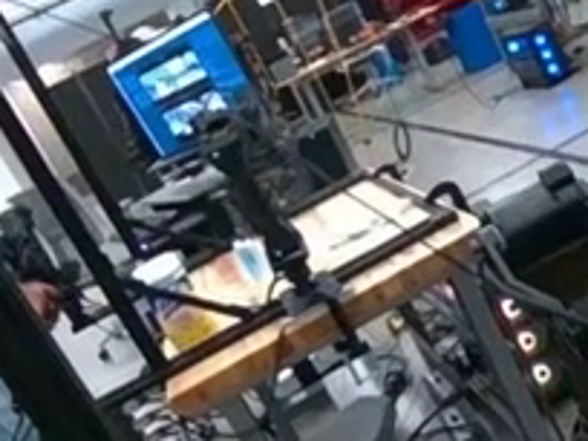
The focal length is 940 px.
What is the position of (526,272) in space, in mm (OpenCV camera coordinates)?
(158, 35, 621)

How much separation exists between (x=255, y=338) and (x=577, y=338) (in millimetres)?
1555

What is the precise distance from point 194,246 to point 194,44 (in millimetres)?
1003

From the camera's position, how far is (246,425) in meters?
2.12

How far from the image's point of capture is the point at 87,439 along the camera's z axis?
703mm

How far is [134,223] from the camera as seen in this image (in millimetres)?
3006

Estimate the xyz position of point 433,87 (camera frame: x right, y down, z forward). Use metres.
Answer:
(1.006, -0.942, 6.654)

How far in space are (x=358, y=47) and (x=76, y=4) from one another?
63.97 inches

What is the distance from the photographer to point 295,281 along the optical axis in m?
2.21

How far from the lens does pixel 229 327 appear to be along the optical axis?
2.19 meters

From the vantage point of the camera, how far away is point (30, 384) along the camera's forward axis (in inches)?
27.31

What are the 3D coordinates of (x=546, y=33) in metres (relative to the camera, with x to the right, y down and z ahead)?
(1.715, -1.280, 6.239)

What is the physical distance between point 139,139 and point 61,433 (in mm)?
3214

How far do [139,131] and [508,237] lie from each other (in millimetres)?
3323

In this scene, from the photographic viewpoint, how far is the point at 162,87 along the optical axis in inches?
146.35

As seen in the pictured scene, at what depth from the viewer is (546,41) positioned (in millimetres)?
6256

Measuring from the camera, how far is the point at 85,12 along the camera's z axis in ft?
18.79

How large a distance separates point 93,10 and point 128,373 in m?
3.83
